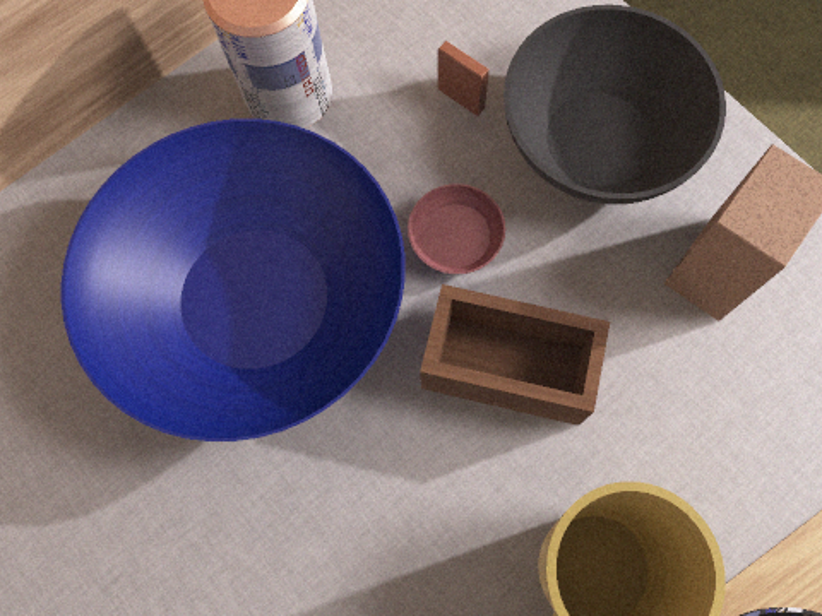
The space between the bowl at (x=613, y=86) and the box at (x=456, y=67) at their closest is 14 millimetres.
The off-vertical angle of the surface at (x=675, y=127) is 40°.
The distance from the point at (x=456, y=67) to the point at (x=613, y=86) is 126 millimetres.
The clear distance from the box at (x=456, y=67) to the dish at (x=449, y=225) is 66 millimetres.
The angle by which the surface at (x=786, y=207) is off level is 0°.
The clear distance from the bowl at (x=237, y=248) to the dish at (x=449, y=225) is 32 millimetres.
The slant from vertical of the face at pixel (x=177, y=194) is 46°.
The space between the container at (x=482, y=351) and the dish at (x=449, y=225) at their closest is 20 millimetres.
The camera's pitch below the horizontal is 73°.
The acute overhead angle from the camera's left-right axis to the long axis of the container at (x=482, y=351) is 14°.
